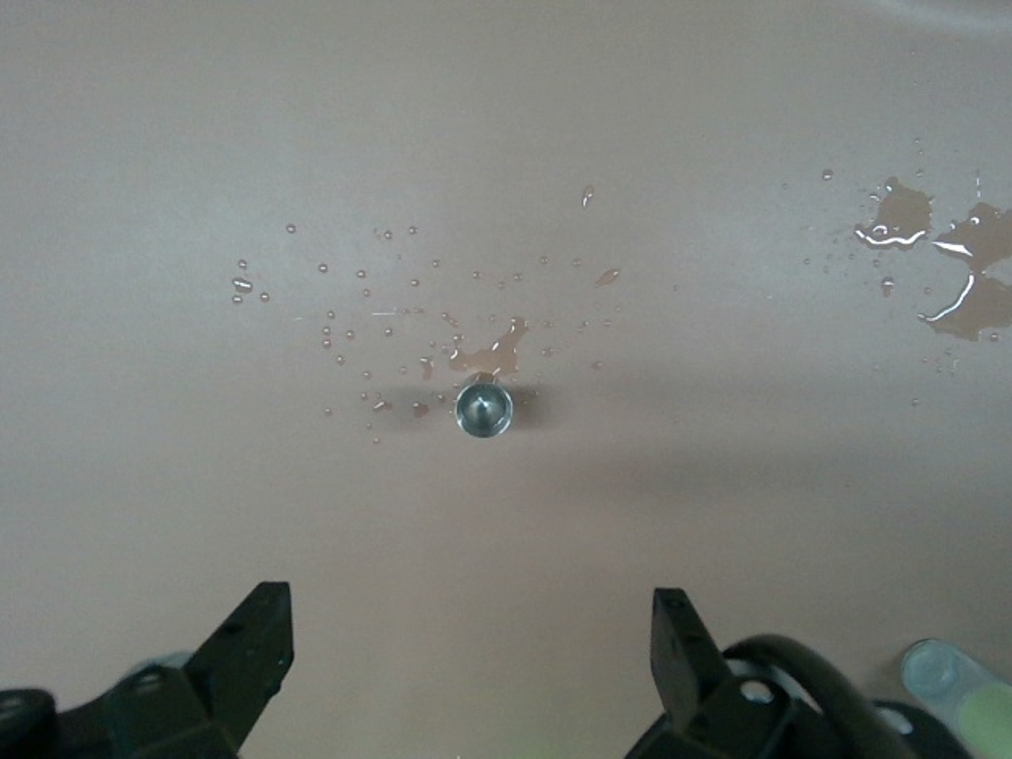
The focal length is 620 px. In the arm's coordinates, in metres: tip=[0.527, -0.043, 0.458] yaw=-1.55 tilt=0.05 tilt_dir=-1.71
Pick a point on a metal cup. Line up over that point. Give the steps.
Metal cup: pixel (483, 402)
Where the gripper would land: (477, 420)
Offset right in the image ~ 0.004 m
Offset up in the image ~ 0.015 m
Image right, in the arm's axes = (cos(yaw), sin(yaw)) = (cos(-1.55), sin(-1.55)) = (0.021, -1.000)
Image up, in the arm's axes = (-sin(yaw), cos(yaw)) = (1.000, 0.021)
Move = offset right * image right + offset up * image up = 0.004 * (0.021, -1.000) + 0.015 * (1.000, 0.021) = (0.015, -0.004) m
New position = tip + move = (0.527, -0.043) + (0.015, -0.004) = (0.542, -0.047) m
Length of the move = sqrt(0.015**2 + (-0.004)**2) = 0.016 m
Lined up to begin with (within 0.02 m)? 0.016 < 0.02, so yes
